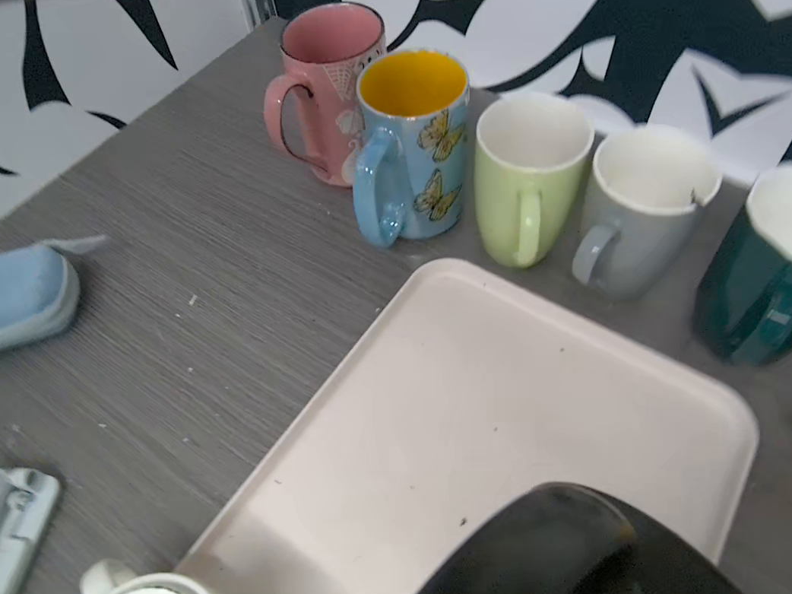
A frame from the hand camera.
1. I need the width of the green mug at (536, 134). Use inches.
3.0
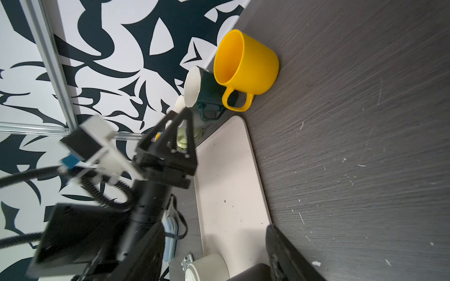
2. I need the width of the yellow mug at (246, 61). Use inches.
4.4
